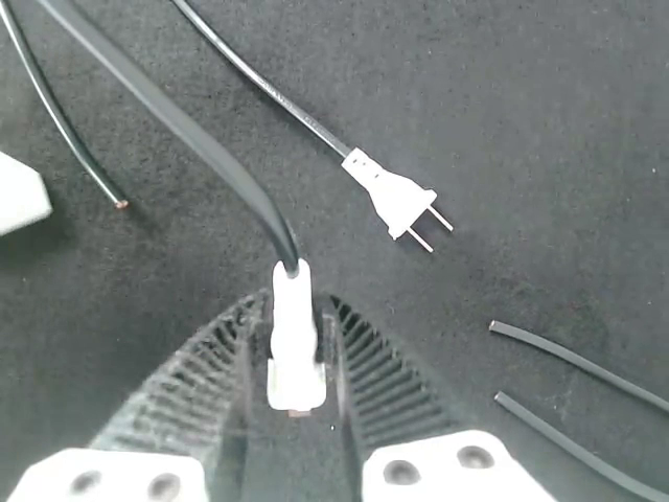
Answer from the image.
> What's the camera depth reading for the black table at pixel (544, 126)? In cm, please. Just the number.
20.4
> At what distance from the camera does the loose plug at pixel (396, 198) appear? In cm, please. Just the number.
19.3
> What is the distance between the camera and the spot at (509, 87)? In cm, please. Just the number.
20.6
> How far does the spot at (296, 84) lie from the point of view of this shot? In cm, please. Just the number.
20.8
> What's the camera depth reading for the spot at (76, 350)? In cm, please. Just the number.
19.5
